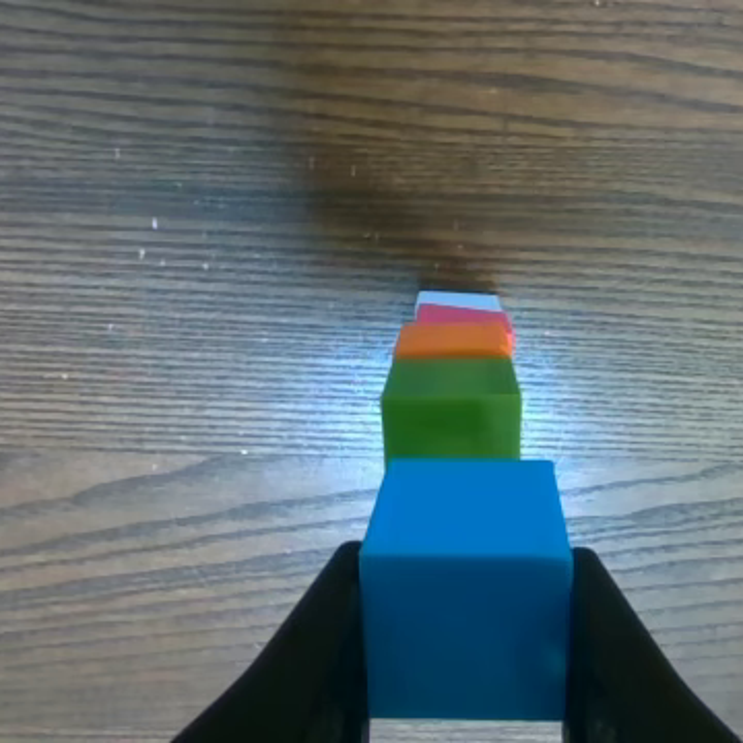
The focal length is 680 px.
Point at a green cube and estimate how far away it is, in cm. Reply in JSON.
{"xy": [450, 409], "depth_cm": 12.9}
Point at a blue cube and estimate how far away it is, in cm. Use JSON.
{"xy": [467, 589], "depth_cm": 8.0}
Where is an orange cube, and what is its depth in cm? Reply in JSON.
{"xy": [457, 335], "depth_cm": 15.5}
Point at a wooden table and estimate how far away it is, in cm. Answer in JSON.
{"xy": [56, 248], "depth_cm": 21.6}
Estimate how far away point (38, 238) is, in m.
0.21
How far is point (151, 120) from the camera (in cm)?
20.5
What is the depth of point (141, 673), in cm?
26.4
